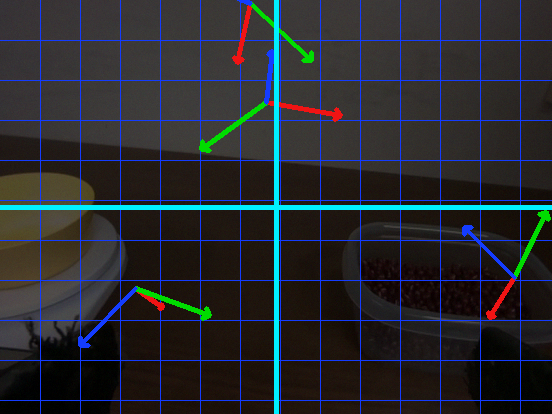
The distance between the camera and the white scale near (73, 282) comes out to twenty-nine centimetres.
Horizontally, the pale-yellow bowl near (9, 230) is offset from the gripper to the left.
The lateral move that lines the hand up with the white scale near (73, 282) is eighteen centimetres left.
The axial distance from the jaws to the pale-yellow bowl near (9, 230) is twenty-two centimetres.
